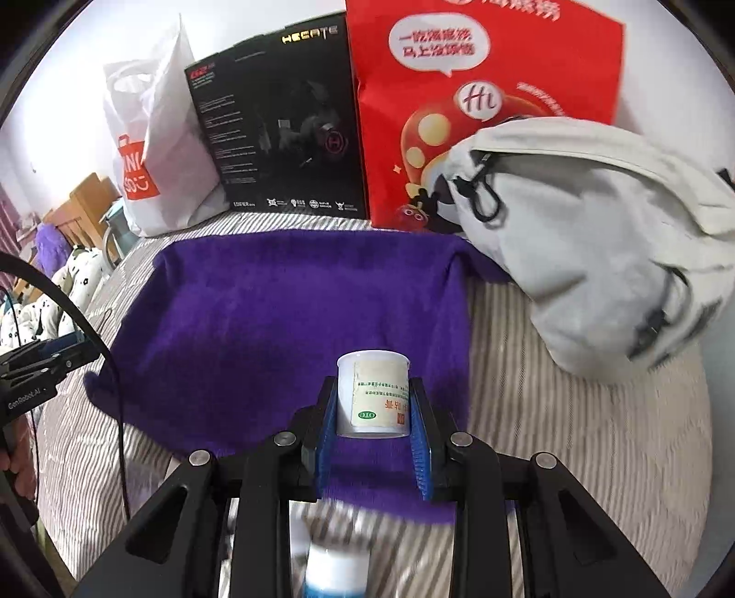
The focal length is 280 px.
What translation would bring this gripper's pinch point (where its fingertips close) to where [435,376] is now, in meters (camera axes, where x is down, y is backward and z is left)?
(0.007, -0.060, -0.042)

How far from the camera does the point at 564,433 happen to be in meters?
0.164

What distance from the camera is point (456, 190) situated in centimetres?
17.9

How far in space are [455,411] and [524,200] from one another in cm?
13.4

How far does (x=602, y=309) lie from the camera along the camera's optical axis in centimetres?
12.8

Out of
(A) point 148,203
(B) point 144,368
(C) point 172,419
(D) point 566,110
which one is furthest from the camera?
(A) point 148,203

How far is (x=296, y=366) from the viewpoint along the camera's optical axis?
212 millimetres

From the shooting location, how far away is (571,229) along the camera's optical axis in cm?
13.5

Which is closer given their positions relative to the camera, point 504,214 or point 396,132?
point 504,214

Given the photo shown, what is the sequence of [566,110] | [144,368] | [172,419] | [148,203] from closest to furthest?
[566,110] < [172,419] < [144,368] < [148,203]

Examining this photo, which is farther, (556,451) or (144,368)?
(144,368)

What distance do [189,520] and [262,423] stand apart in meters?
0.155

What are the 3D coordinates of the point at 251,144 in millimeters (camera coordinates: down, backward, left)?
(-197, -265, 142)

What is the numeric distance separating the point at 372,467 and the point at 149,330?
0.269 meters

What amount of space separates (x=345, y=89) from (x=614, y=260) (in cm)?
24.9

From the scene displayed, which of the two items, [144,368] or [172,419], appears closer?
[172,419]

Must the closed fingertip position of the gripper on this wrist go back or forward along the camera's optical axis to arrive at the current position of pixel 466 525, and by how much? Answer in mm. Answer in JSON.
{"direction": "back", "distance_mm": 82}

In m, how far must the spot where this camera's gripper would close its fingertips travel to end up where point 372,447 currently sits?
0.067

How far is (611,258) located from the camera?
111mm

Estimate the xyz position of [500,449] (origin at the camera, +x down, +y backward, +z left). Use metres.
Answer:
(0.094, -0.166, -0.088)

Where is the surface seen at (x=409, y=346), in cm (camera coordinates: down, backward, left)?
(2.5, -21.4, -2.7)

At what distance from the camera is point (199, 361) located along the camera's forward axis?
22.1cm

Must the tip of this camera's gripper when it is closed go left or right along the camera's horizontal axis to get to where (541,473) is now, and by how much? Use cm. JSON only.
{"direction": "right", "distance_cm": 4.5}

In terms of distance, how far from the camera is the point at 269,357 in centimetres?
21.9

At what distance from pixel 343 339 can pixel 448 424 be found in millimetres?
144

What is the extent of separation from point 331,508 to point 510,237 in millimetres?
209

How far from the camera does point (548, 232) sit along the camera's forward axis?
0.144m
